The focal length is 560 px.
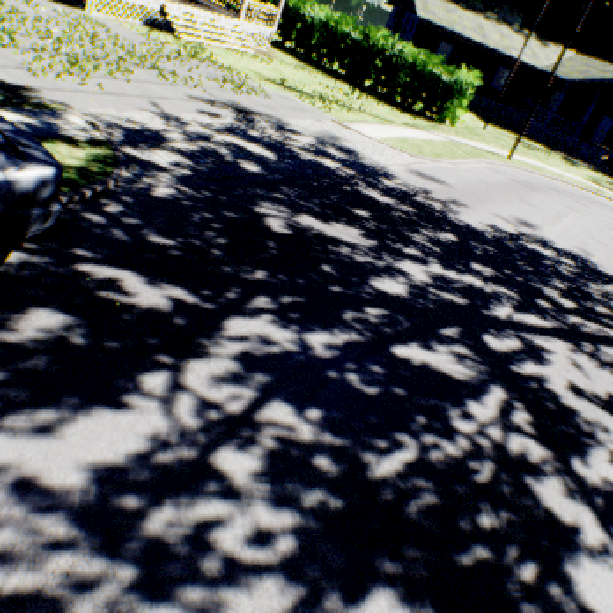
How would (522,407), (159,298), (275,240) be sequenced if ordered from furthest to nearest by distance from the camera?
(275,240), (522,407), (159,298)

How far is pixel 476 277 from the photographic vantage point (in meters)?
11.2

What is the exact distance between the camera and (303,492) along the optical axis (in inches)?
208

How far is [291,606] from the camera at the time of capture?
4.38 meters

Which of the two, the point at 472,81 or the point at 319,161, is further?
the point at 472,81

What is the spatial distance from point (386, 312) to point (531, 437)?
268 cm

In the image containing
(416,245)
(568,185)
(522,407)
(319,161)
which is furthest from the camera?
(568,185)

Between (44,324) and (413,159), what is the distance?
14.6 metres

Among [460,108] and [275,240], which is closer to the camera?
[275,240]

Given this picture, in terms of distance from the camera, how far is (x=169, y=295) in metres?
7.11

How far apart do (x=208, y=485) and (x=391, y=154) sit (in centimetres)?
1463

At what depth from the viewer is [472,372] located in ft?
26.2

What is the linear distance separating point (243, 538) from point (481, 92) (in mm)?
42205

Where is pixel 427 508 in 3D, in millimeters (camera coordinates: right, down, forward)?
(1189, 1915, 5597)

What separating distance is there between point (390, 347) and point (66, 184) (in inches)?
206

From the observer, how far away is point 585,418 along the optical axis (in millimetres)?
8007

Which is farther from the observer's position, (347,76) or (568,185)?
(347,76)

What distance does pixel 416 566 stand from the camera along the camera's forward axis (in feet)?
16.5

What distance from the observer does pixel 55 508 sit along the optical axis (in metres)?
4.44

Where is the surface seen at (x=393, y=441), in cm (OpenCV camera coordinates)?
(97, 143, 623)

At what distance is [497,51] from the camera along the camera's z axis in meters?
38.7

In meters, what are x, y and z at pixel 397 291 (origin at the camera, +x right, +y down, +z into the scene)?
(1.54, -0.28, 9.33)

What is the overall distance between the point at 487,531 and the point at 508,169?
20.6m
